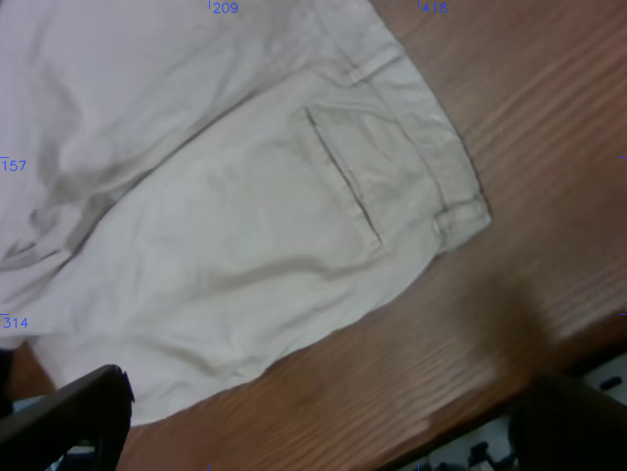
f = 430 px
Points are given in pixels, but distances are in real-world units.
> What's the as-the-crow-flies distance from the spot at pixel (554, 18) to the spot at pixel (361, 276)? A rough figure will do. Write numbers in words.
two hundred forty-eight millimetres
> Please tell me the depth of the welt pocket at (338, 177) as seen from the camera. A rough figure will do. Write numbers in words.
three hundred seventy-six millimetres
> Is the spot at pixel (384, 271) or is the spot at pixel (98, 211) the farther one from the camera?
the spot at pixel (98, 211)
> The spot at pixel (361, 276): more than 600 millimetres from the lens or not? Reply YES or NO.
NO
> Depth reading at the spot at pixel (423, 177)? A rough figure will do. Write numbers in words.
three hundred fifty-one millimetres
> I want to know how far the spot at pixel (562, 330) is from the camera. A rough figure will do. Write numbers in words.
three hundred thirty millimetres
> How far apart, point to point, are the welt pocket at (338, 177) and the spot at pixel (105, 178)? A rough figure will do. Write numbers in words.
two hundred sixty-three millimetres
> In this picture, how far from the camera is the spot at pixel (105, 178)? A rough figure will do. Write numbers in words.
four hundred sixty-four millimetres
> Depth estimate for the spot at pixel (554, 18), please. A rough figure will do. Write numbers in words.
three hundred six millimetres
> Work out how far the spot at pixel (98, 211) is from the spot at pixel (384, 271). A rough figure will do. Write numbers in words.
three hundred twenty-four millimetres
